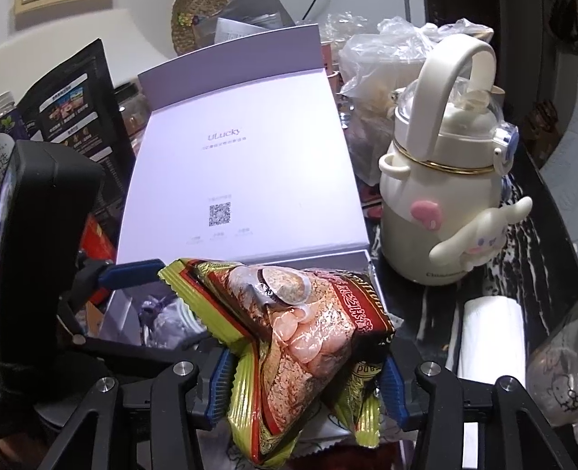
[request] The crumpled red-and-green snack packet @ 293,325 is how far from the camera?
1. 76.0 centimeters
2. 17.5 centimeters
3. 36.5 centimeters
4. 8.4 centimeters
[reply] 4.
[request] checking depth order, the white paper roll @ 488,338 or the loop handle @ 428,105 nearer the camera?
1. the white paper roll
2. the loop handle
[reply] 2.
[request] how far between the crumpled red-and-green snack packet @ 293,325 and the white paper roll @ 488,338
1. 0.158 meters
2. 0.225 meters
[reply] 1.
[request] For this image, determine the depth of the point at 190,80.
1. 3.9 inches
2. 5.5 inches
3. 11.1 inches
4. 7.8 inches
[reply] 3.
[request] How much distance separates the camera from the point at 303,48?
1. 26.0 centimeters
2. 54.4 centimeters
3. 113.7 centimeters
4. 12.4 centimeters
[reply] 1.
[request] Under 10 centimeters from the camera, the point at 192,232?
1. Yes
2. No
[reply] 2.
